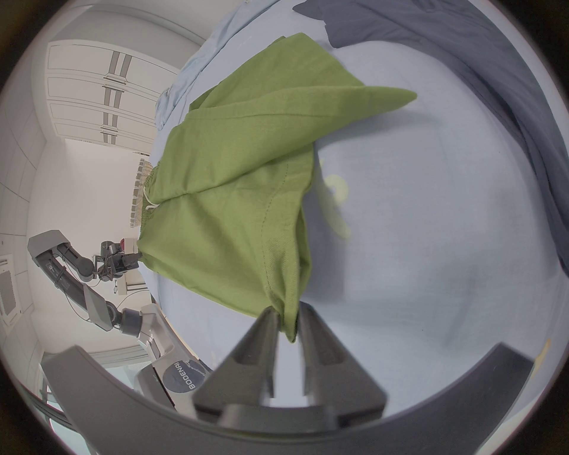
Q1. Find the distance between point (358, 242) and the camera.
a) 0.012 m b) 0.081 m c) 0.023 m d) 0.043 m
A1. b

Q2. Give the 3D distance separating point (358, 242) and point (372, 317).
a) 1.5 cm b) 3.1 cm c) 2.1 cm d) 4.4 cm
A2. d

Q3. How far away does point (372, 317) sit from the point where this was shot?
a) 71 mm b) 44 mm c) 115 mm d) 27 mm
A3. a

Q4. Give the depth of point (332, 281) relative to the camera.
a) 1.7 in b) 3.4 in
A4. b

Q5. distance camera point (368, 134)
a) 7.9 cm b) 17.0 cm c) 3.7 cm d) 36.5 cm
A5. a

